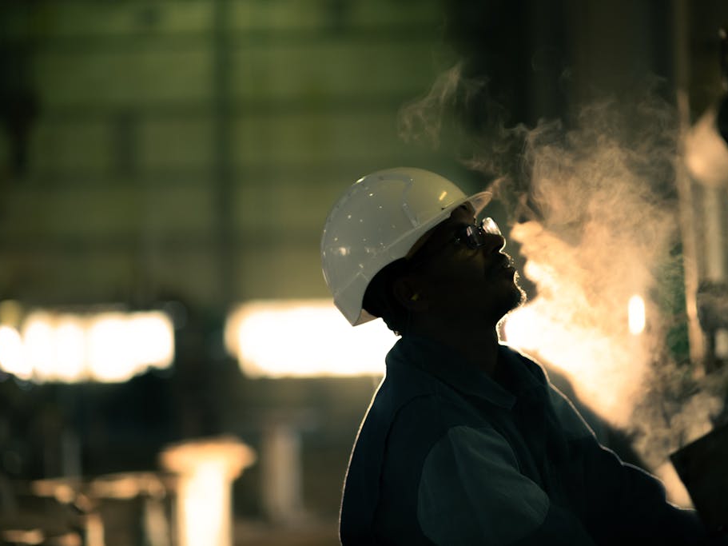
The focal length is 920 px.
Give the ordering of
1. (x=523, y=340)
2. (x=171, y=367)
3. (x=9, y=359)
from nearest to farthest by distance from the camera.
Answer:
(x=523, y=340) → (x=9, y=359) → (x=171, y=367)

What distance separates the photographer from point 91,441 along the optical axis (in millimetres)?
9447

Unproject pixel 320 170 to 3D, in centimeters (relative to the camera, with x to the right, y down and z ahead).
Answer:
(-50, -117, 1049)

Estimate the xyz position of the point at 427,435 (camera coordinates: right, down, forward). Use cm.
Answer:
(9, 23, 130)

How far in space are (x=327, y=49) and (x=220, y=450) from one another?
20.5 ft

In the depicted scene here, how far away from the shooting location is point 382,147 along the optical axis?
34.2 feet

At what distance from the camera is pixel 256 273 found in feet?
34.1

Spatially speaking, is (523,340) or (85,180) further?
(85,180)

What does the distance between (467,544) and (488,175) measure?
28.0ft

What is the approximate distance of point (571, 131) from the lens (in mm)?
2900

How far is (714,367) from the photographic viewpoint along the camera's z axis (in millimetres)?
2437

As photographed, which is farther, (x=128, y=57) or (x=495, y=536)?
(x=128, y=57)

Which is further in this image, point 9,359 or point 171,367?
point 171,367

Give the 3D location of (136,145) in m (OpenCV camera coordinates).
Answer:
(-2.61, -1.46, 10.55)

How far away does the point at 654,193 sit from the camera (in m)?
3.07

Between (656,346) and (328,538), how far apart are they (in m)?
4.07

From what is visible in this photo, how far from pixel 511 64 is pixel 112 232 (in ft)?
15.8

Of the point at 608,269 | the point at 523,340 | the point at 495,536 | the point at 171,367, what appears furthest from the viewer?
the point at 171,367

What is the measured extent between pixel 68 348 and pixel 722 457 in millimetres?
9209

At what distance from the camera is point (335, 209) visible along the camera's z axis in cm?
161

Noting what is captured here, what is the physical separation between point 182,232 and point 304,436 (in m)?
2.72

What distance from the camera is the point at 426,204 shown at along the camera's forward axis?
5.06 ft

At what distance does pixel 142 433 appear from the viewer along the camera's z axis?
9.70 metres
